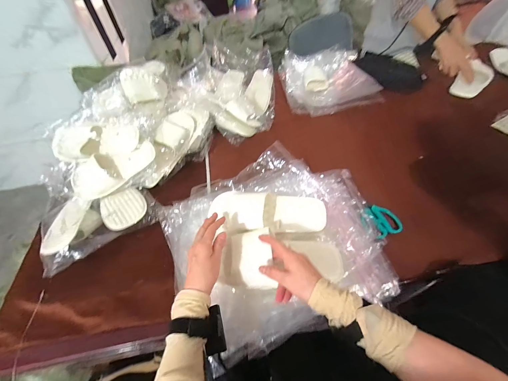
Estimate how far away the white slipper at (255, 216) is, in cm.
54.2
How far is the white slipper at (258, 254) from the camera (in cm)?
47.1
